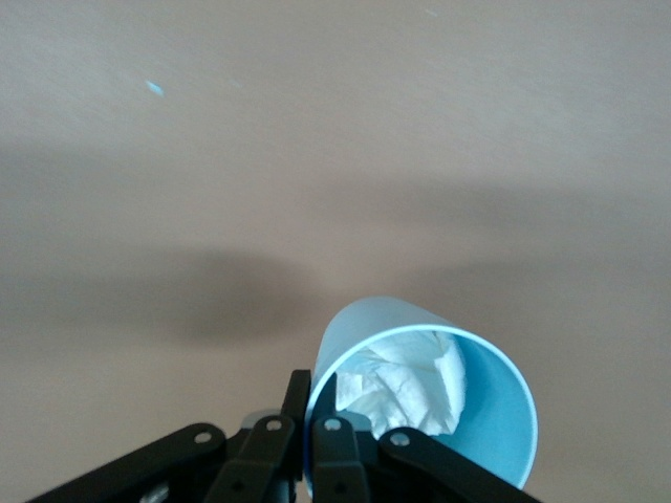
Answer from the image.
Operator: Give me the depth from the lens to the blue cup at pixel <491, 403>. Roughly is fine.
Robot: 173mm
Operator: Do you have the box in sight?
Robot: No
